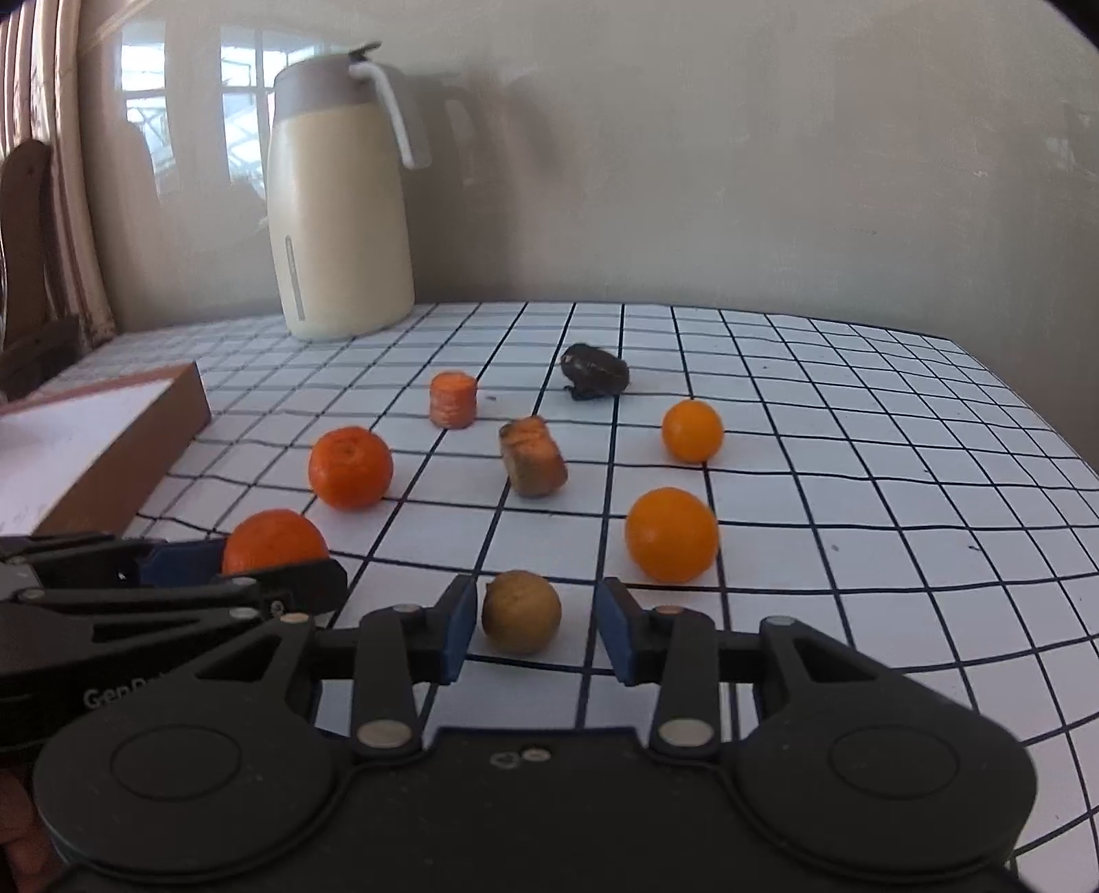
[request] Find which of the orange @ x=670, y=528 and the round brown fruit @ x=520, y=615 lies farther from the camera.
[reply] The orange
[request] The orange @ x=670, y=528: how wide in meters?
[reply] 0.036 meters
